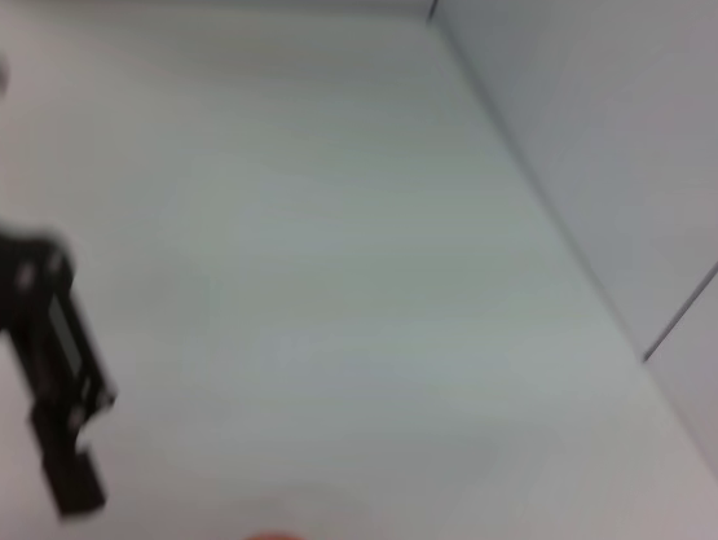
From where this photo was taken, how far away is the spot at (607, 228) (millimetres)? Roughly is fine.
503 mm
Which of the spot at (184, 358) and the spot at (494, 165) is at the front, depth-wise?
the spot at (184, 358)
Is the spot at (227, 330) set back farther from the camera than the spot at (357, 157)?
no
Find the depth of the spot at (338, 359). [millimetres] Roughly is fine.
422 mm
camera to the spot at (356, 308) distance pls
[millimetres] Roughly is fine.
450 mm
